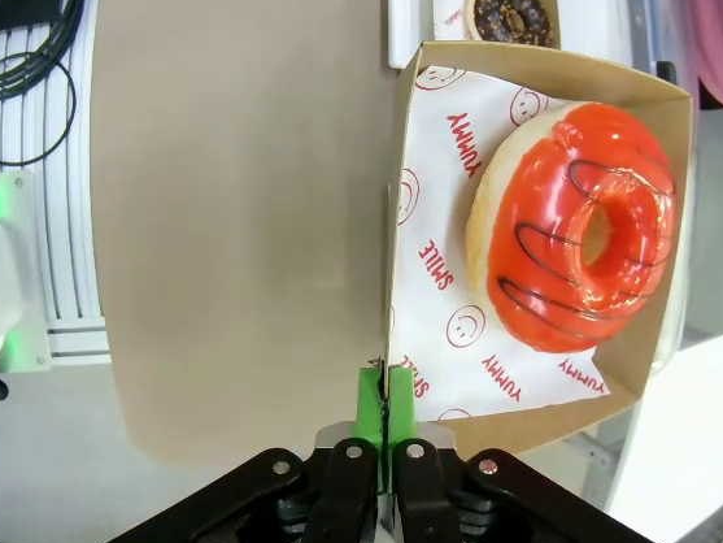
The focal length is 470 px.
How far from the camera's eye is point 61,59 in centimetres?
41.8

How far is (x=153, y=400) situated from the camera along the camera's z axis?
0.39 m

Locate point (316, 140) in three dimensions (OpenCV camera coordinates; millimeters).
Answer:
(-39, -112, 391)

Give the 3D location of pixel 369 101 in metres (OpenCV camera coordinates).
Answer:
(0.006, -0.150, 0.398)

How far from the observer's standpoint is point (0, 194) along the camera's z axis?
1.370 feet

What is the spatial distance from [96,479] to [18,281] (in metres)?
1.15

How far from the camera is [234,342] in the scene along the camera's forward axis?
40.6 centimetres

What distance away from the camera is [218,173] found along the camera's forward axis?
372mm

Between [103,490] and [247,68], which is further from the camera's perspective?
[103,490]

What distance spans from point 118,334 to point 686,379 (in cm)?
85.8

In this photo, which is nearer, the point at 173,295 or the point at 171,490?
the point at 173,295

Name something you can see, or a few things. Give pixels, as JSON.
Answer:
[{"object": "cardboard box", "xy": [531, 69]}, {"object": "red donut", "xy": [578, 246]}]

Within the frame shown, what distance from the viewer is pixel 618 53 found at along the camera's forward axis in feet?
1.50

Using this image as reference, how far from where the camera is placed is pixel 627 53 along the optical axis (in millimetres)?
452

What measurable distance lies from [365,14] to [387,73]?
0.06 metres

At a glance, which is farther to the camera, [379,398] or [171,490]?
[171,490]

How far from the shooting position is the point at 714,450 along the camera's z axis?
2.650ft

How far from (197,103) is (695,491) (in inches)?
48.36
